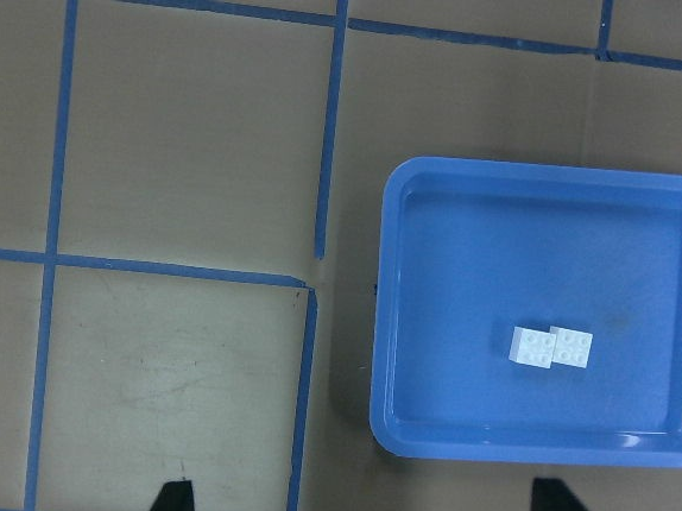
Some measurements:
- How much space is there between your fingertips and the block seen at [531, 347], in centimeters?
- Around 38.3cm.
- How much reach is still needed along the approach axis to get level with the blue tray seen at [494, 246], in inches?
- Around 14.3in.
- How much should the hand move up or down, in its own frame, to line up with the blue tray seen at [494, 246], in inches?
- Up 2.3in.
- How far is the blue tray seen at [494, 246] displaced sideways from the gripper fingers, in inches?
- Right 5.9in.
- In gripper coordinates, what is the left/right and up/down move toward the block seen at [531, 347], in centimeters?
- Right 17.8cm, down 3.3cm.
